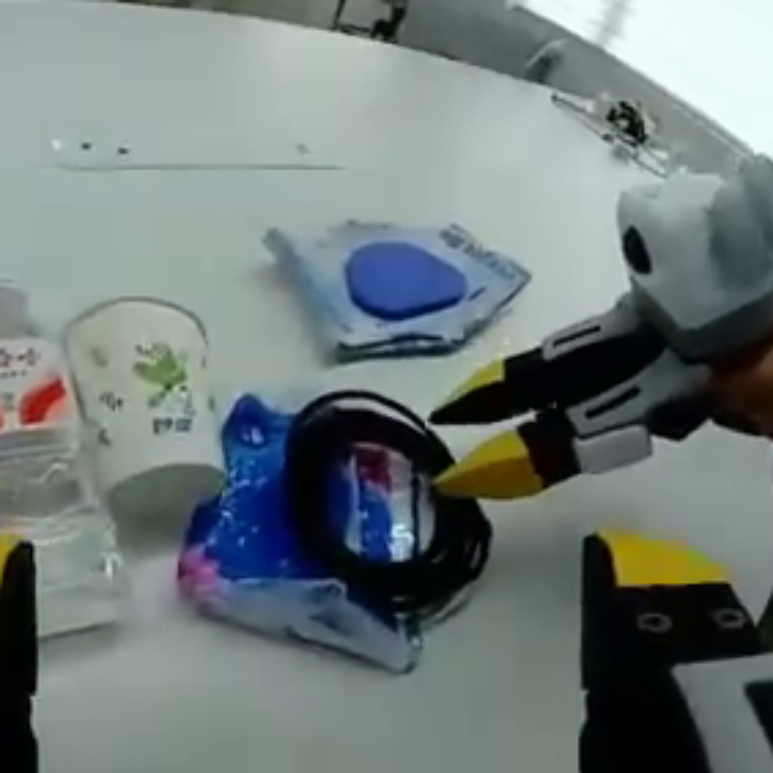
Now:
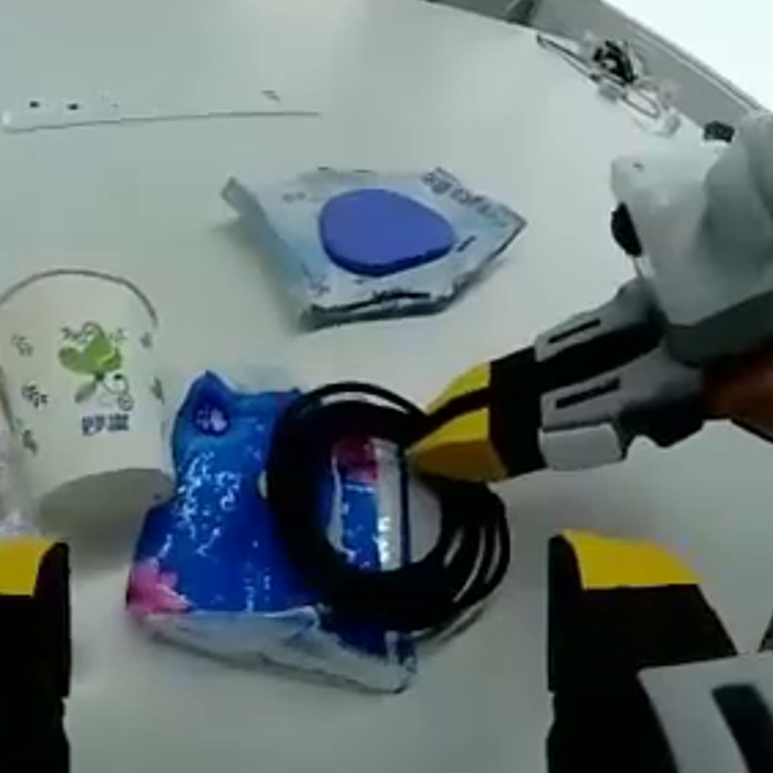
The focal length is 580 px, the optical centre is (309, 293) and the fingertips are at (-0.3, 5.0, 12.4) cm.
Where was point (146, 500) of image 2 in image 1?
[196, 497]
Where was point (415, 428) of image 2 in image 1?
[430, 449]
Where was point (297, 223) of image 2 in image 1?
[327, 269]
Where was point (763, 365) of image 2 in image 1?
[752, 360]
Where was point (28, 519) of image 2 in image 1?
[101, 502]
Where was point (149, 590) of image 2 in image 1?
[197, 569]
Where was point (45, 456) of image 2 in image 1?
[118, 450]
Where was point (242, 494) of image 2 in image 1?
[277, 497]
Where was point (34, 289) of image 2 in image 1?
[110, 311]
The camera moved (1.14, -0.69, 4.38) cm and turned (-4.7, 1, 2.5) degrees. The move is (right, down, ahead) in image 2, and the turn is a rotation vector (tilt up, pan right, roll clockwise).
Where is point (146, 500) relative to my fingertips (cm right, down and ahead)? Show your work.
In image 1: (196, 497)
Lens distortion: too large to triangulate
Depth ≈ 19.9 cm
Right of the camera ≈ -6.0 cm
Down from the camera ≈ 7.7 cm
From the fingertips = (right, down, depth) − fingertips = (-6.0, 7.7, 19.9) − (-0.3, 5.0, 12.4) = (-5.7, 2.7, 7.5) cm
Would the fingertips close on that exact spot? no
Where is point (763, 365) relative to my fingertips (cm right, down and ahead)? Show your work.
In image 1: (752, 360)
Lens distortion: too large to triangulate
Depth ≈ 15.9 cm
Right of the camera ≈ 16.3 cm
Down from the camera ≈ 2.6 cm
From the fingertips = (right, down, depth) − fingertips = (16.3, 2.6, 15.9) − (-0.3, 5.0, 12.4) = (16.6, -2.4, 3.5) cm
Would the fingertips close on that exact spot? no
